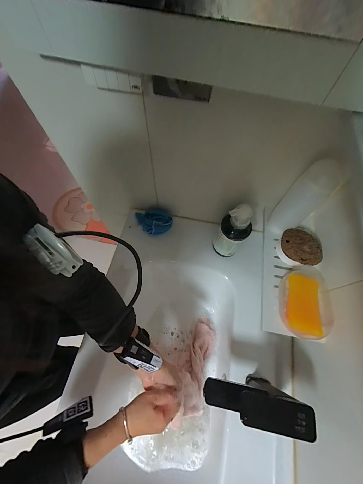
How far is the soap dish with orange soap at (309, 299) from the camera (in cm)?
38.6
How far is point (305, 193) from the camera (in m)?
0.367
